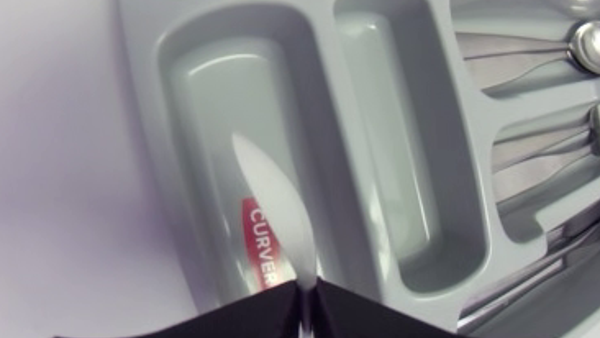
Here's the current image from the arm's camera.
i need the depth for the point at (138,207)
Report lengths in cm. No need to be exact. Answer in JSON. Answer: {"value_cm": 15}
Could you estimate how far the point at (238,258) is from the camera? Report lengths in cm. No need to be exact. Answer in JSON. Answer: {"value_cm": 16}
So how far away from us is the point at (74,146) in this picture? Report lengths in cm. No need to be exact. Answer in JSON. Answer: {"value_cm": 14}
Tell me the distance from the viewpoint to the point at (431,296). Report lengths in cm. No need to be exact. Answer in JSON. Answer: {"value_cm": 14}
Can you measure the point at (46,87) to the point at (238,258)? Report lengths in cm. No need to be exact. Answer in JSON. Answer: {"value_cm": 12}
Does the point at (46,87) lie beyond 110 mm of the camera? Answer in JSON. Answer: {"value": true}
